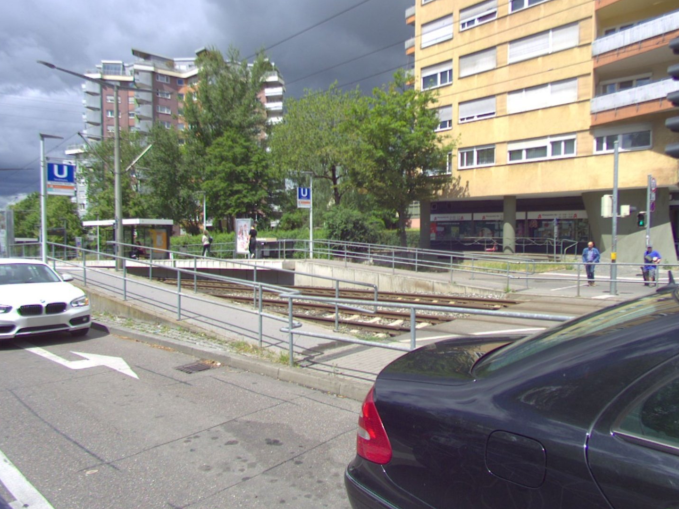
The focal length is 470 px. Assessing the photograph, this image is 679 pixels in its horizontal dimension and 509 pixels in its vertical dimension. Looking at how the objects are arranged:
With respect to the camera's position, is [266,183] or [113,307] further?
[266,183]

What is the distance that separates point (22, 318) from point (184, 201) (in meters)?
51.2

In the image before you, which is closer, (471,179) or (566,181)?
(566,181)

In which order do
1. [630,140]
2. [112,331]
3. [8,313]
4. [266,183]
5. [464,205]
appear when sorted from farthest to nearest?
[266,183]
[464,205]
[630,140]
[112,331]
[8,313]

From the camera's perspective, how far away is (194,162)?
56.2m

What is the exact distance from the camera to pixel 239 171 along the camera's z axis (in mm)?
52586

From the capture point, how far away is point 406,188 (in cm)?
3010

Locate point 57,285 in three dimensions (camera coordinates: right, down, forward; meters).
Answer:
(-5.11, 0.54, 8.65)

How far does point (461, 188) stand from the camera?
28945mm

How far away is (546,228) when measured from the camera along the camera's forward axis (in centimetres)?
2943

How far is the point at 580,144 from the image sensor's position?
2391cm

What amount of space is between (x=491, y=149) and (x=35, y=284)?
83.1ft

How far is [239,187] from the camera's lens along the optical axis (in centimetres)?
5295

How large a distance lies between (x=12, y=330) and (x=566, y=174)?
24.6m

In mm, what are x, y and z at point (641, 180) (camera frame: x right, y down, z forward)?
(14313, -3383, 21966)

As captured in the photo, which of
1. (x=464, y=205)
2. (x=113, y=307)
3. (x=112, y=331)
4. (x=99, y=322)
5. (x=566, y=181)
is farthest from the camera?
(x=464, y=205)

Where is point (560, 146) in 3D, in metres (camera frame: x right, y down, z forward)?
(11.89, -5.64, 25.03)

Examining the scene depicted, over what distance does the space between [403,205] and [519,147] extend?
24.5 feet

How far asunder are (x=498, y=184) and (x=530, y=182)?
1885mm

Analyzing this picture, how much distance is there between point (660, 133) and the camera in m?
21.3

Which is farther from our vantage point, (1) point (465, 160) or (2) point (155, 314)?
(1) point (465, 160)

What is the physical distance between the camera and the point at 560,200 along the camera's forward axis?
94.1ft

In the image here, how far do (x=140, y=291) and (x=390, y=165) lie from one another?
19.9 meters
